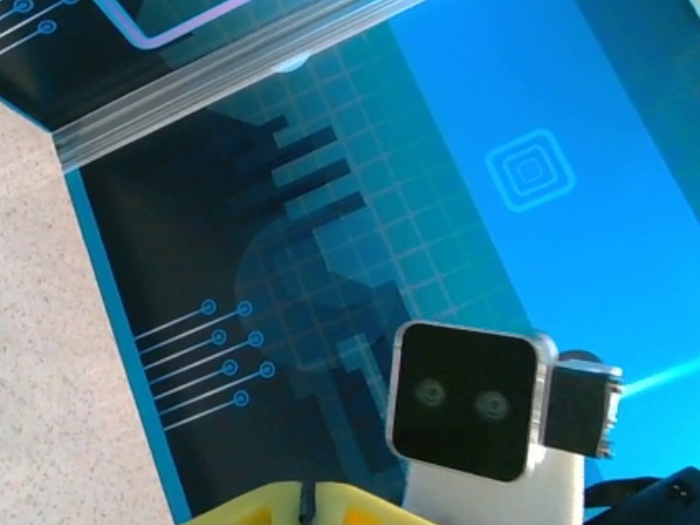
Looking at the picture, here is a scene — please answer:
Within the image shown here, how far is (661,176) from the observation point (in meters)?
0.688

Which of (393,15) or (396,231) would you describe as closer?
(396,231)

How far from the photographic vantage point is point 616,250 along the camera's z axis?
68.0cm

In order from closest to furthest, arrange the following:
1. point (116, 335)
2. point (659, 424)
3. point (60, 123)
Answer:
point (659, 424) < point (116, 335) < point (60, 123)

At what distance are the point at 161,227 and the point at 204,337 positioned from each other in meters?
0.144

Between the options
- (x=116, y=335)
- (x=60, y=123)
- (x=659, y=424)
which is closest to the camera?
(x=659, y=424)

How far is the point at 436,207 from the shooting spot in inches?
28.19

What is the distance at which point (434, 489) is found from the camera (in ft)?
0.559

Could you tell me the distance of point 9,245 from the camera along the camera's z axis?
54.0cm

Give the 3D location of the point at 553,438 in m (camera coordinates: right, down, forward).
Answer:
(0.052, 0.045, 0.168)

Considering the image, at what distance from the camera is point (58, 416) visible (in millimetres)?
505

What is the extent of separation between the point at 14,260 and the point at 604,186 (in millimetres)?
584

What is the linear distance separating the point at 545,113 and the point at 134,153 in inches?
18.87

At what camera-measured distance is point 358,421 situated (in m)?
0.682

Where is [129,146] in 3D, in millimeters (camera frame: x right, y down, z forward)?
(-272, -143, 781)

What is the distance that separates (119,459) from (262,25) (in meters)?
0.497

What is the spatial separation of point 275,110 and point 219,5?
0.132 m

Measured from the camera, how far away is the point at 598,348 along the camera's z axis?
663 millimetres

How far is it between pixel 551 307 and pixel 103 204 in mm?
531

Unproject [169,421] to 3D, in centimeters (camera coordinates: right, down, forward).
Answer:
(-20.3, 17.9, 70.7)

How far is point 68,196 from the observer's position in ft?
2.290

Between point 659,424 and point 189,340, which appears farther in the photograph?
point 189,340

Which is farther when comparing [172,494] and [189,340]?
[189,340]
